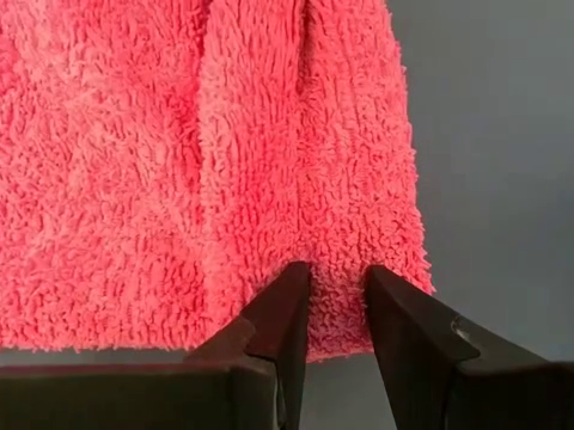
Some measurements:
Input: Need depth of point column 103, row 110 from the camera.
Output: 10.8 cm
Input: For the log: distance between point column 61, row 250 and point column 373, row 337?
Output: 8.7 cm
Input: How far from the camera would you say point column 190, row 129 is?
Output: 10.8 cm
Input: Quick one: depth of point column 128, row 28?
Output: 10.6 cm
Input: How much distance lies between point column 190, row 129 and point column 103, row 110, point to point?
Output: 2.4 cm
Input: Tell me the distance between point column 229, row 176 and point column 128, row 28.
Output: 4.9 cm
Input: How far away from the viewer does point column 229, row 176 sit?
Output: 10.3 cm
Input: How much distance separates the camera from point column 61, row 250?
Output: 10.8 cm
